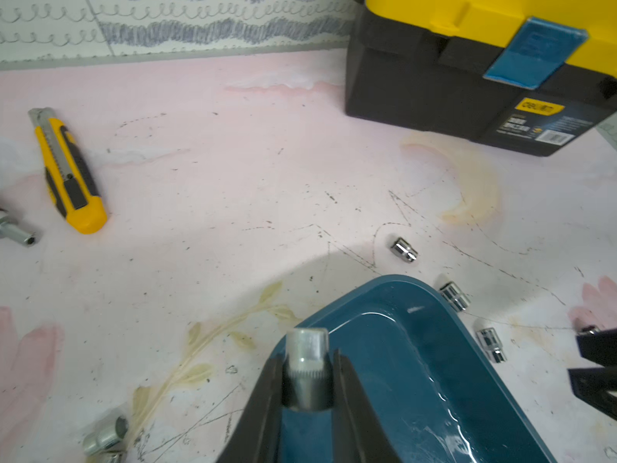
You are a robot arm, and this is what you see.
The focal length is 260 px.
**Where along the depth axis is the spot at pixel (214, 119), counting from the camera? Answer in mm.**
333 mm

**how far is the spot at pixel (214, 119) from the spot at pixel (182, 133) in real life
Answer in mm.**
43 mm

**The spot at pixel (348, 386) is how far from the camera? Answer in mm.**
78 mm

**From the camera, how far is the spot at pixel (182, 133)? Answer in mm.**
316 mm

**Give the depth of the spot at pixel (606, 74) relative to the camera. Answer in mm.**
273 mm

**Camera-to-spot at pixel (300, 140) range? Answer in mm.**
343 mm

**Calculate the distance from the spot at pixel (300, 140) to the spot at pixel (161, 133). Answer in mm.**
171 mm

